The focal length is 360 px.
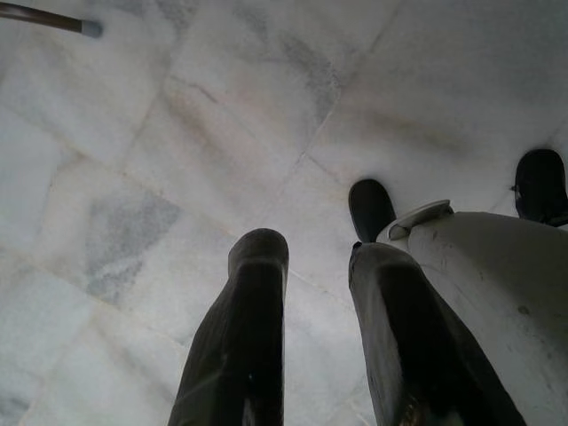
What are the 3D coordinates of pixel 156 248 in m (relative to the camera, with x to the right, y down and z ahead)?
(-0.252, 0.068, 0.696)

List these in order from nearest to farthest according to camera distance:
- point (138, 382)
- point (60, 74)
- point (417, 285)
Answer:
point (417, 285) → point (60, 74) → point (138, 382)

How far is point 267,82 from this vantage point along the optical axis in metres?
0.625

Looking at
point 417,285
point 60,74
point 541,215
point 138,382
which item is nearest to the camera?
point 417,285

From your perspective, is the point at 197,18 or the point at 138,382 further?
the point at 138,382

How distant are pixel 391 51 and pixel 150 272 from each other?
1.946ft

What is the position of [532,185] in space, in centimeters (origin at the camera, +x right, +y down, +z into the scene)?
(40.0, -4.4, 58.8)

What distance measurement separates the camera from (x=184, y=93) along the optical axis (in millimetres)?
644

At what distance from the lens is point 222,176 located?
25.96 inches

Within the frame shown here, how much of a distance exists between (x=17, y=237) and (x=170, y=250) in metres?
0.322

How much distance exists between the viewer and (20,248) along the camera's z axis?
72.6 centimetres

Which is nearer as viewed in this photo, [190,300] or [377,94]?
[377,94]

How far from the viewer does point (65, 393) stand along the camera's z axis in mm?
772

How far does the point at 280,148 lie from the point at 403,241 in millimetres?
352

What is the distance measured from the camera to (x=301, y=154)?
63.9cm

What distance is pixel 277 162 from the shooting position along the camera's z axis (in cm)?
64.5

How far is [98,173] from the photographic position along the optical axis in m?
0.683

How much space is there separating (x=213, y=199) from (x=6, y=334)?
543mm

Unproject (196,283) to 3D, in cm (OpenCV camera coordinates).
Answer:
(-17.6, 13.7, 69.9)

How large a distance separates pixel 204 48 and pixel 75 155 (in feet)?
1.043

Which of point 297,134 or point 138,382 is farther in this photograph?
point 138,382

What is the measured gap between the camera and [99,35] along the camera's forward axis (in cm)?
64.3

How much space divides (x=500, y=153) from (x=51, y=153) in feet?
2.659
